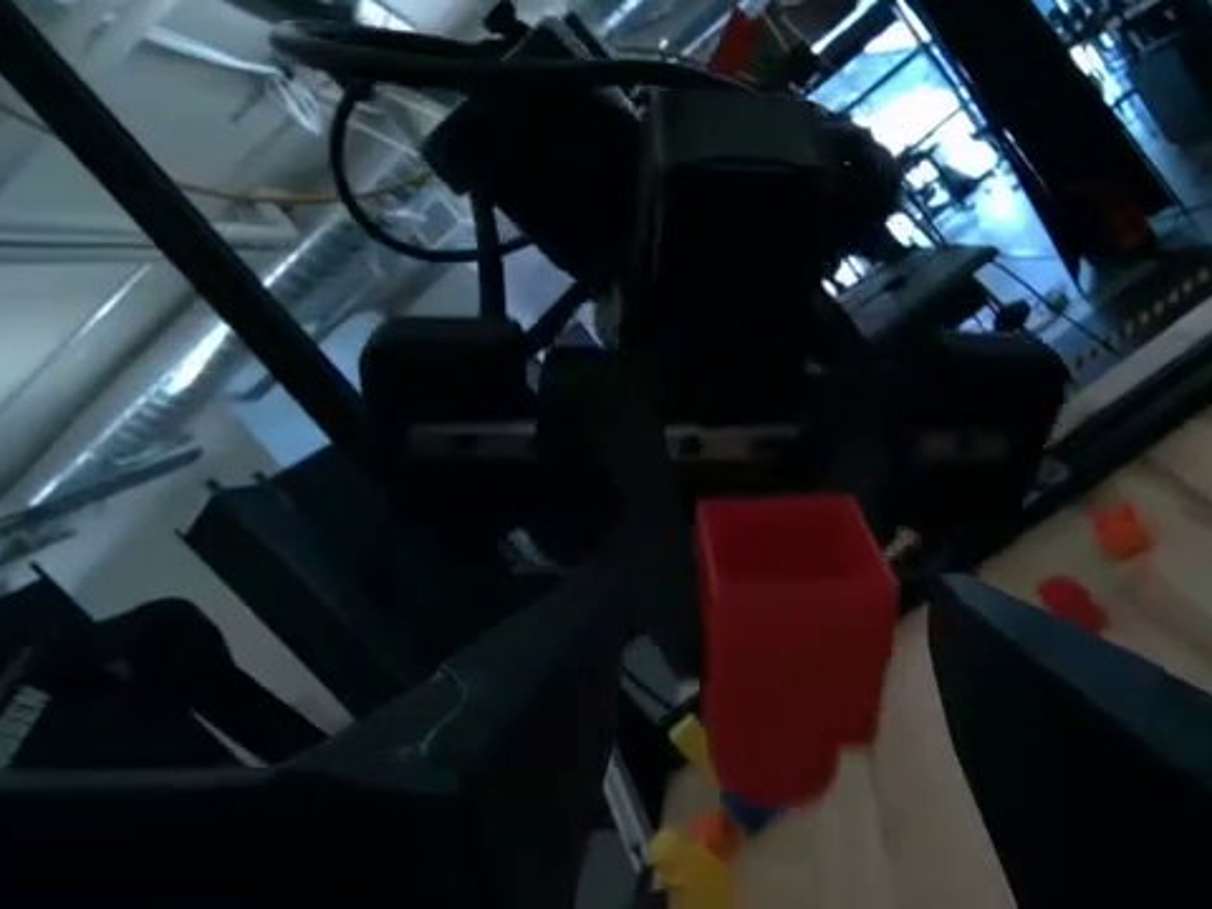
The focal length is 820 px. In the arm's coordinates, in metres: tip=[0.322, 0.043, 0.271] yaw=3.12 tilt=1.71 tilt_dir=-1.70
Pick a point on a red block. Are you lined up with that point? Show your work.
Red block: pixel (796, 582)
Where the gripper would land if it went straight down: below the image
Offset right in the image ≈ -0.001 m
Offset up in the image ≈ 0.024 m
Image right, in the arm's axes = (cos(yaw), sin(yaw)) = (cos(3.12), sin(3.12)) = (-1.000, 0.022)
Image up, in the arm's axes = (-sin(yaw), cos(yaw)) = (-0.022, -1.000)
Move = offset right × image right + offset up × image up = -0.001 × (-1.000, 0.022) + 0.024 × (-0.022, -1.000) = (0.000, -0.024) m
New position = tip + move = (0.322, 0.043) + (0.000, -0.024) = (0.322, 0.019) m
Distance to move = √(0.000² + (-0.024)²) = 0.024 m
Lined up (within 0.02 m)? 0.024 ≥ 0.02, so no
